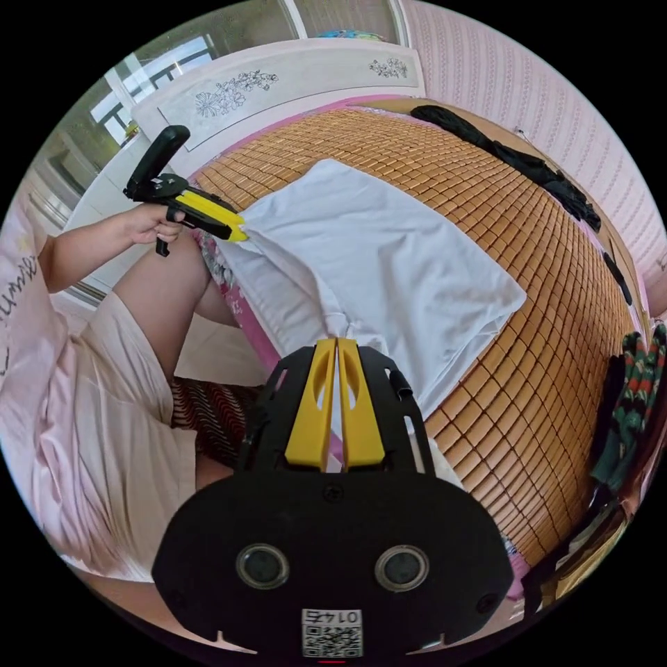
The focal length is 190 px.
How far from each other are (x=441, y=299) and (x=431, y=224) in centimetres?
13.3

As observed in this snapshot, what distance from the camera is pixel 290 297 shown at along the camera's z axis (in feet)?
0.81

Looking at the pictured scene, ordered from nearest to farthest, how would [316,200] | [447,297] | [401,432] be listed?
[401,432]
[447,297]
[316,200]

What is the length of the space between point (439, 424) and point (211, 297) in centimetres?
49.3

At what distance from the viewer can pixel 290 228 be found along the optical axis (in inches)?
10.87

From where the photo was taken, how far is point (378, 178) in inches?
12.00

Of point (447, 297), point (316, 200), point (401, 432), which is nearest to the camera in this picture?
point (401, 432)

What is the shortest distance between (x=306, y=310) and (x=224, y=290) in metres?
0.18

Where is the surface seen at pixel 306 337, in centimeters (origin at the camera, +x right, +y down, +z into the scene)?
(-3.2, -0.4, 22.9)

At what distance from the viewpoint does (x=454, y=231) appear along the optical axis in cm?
22.9

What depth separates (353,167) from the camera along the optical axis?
32.3 cm

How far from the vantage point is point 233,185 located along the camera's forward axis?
1.252 ft

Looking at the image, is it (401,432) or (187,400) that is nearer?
(401,432)

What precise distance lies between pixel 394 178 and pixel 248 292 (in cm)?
35.8

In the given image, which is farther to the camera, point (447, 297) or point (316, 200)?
point (316, 200)

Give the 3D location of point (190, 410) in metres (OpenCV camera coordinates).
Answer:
(-0.260, 0.127, 0.285)

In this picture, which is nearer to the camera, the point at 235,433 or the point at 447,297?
the point at 447,297

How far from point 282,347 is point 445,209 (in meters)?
0.35

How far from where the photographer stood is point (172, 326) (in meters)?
0.29

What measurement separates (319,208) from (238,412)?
1.469ft

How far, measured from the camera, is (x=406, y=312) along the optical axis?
0.21 m

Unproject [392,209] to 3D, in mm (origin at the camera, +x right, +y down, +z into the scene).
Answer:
(96, -211, 265)

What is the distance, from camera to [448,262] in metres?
0.23
